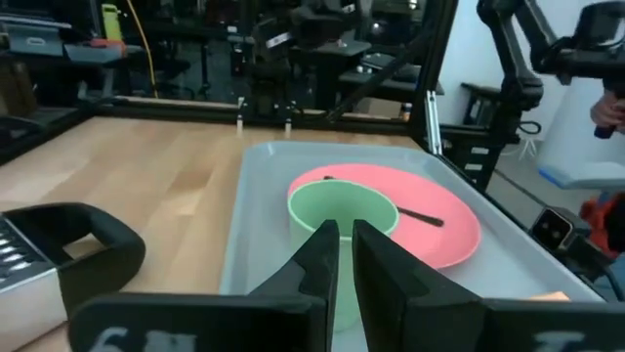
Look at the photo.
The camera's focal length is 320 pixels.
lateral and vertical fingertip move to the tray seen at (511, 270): 21.8 cm to the right; 17.0 cm down.
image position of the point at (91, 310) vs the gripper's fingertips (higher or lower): Lower.
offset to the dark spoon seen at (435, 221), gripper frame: 15.4 cm to the right; 14.8 cm down; 29.3 cm forward.
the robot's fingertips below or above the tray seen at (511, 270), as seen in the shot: Above.
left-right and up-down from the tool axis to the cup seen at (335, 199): 0.6 cm to the right; 5.1 cm down.
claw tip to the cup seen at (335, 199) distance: 15.5 cm.
